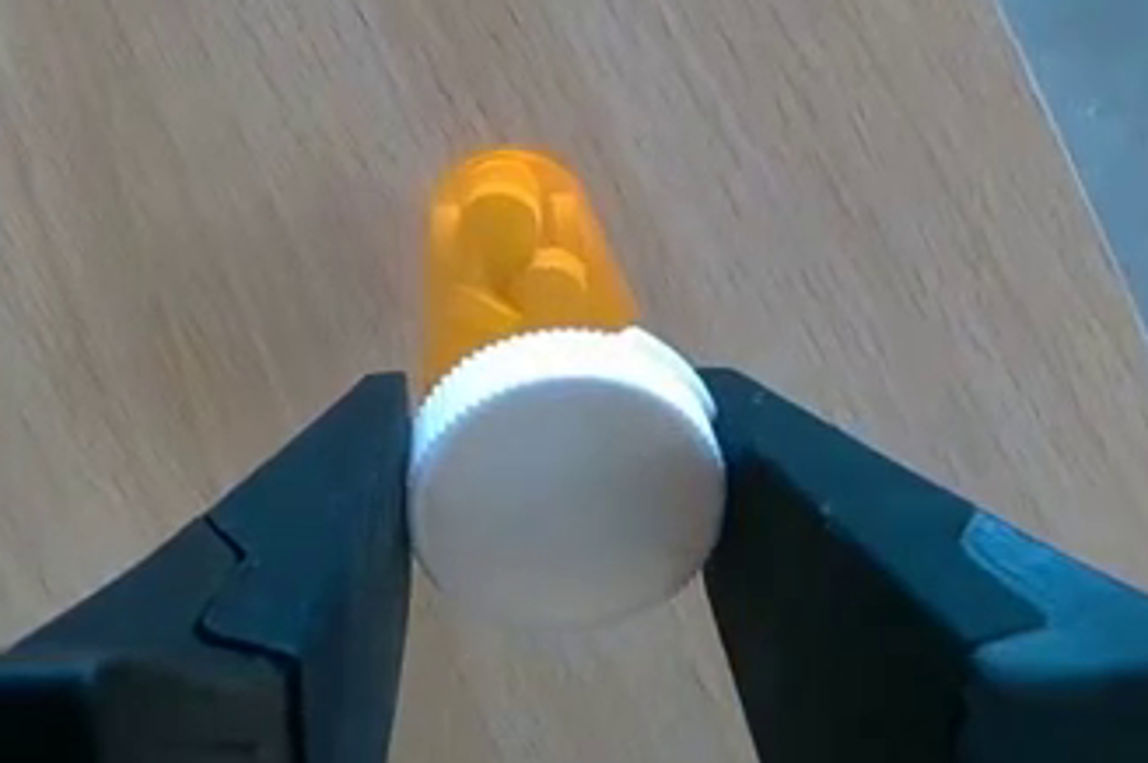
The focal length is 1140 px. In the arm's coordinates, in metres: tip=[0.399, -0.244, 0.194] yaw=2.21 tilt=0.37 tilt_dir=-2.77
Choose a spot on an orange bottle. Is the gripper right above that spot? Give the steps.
Orange bottle: pixel (509, 257)
Spot straight below the gripper: (568, 417)
Offset right in the image ≈ -0.003 m
Offset up in the image ≈ 0.015 m
Image right, in the arm's axes = (cos(yaw), sin(yaw)) = (cos(2.21), sin(2.21)) = (-0.597, 0.803)
Image up, in the arm's axes = (-sin(yaw), cos(yaw)) = (-0.803, -0.597)
Move = offset right · image right + offset up · image up = -0.003 · (-0.597, 0.803) + 0.015 · (-0.803, -0.597) = (-0.010, -0.011) m
Target = tip + move = (0.399, -0.244) + (-0.010, -0.011) = (0.389, -0.255) m
Distance to move = √((-0.010)² + (-0.011)²) = 0.015 m
Lined up (within 0.02 m)? 0.015 < 0.02, so yes
